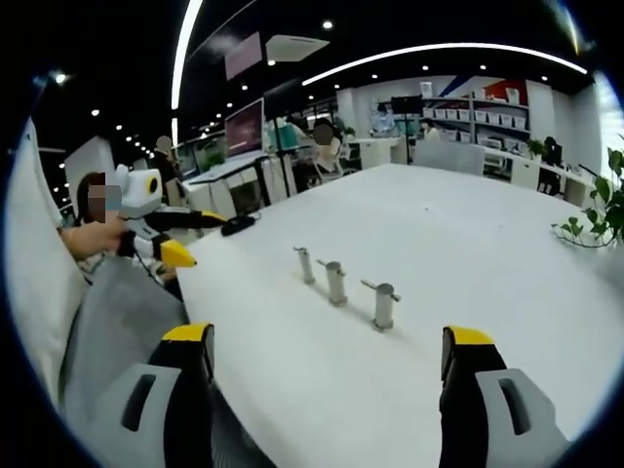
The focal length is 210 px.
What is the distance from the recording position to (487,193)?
571mm

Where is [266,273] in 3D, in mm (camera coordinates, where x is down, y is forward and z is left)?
(65, 368, 102)

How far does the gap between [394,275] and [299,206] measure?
438 millimetres

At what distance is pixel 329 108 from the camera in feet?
17.15

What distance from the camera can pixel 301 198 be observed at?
743mm

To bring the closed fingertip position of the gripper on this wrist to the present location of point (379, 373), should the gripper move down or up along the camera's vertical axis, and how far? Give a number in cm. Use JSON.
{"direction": "down", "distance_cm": 8.0}

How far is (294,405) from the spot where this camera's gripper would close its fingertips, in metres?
0.12

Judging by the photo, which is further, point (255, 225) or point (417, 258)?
point (255, 225)

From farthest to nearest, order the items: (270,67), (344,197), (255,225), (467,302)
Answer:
(270,67) → (344,197) → (255,225) → (467,302)

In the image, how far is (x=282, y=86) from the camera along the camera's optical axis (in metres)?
1.62

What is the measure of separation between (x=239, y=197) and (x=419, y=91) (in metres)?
5.08

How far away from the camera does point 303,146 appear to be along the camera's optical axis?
1.88 m

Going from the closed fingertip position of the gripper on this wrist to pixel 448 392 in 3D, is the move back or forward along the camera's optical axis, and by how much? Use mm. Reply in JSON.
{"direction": "back", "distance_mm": 75}

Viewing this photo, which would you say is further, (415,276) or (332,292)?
(415,276)

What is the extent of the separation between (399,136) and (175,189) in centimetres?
432.7

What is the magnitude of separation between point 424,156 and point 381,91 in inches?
205.80

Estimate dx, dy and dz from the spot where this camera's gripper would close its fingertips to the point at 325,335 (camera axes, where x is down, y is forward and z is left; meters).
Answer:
(0.058, 0.110, 0.000)

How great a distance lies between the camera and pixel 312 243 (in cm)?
44.3

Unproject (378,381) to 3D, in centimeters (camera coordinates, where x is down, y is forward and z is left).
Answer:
(14.7, 17.0, -5.8)

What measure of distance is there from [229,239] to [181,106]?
195.79 inches

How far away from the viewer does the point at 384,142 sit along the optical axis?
126.41 inches

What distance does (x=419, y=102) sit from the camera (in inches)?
113.30

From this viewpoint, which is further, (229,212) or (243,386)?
(229,212)

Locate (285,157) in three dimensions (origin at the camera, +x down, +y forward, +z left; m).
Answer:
(-0.873, 2.087, 0.399)

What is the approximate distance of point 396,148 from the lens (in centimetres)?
343.3

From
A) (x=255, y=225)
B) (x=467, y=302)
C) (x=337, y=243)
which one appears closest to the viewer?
(x=467, y=302)

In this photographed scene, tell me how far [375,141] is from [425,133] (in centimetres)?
124.5
